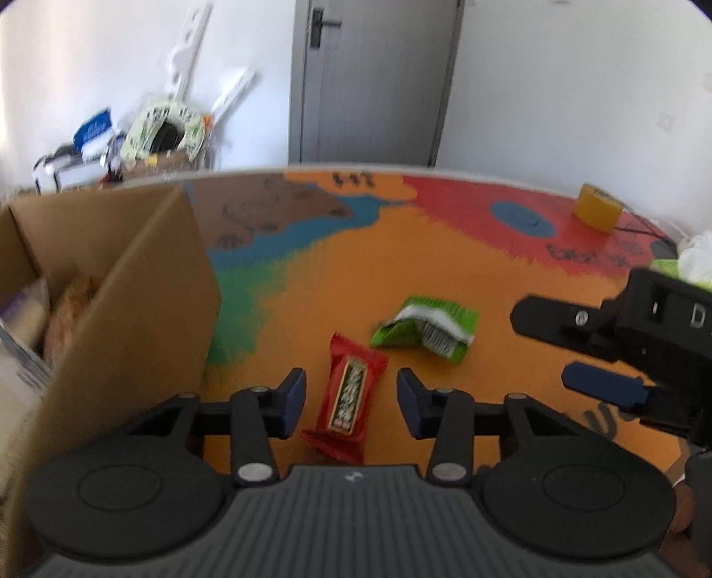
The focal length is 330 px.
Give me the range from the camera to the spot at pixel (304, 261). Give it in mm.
257 mm.
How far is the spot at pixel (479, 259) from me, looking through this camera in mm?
285 mm.
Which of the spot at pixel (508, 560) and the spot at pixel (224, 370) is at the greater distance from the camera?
The spot at pixel (224, 370).
